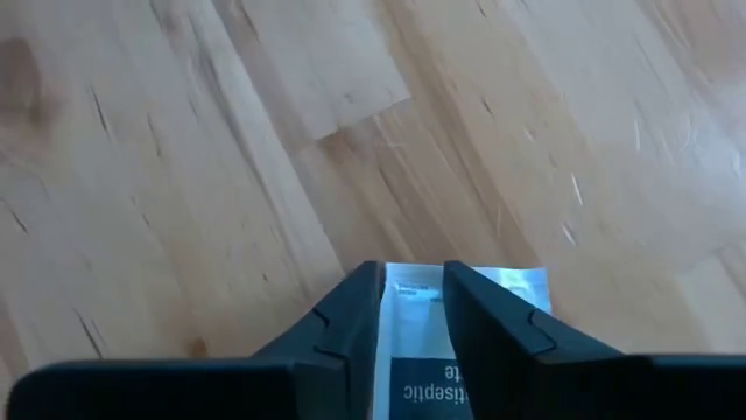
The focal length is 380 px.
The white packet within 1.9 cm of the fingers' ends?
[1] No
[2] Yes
[1]
